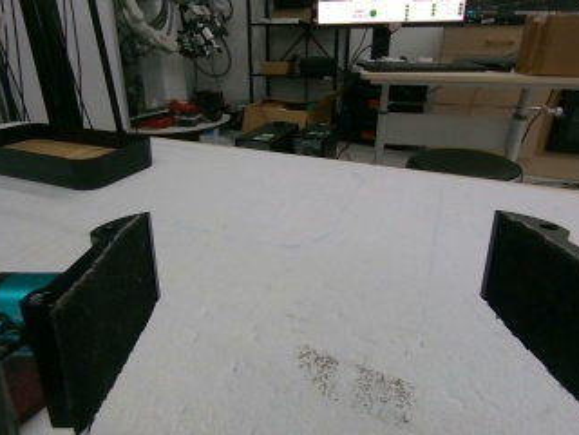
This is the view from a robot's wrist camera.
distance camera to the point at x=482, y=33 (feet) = 6.8
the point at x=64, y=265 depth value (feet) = 0.8
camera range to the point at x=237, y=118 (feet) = 10.3
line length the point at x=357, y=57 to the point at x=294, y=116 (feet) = 2.8
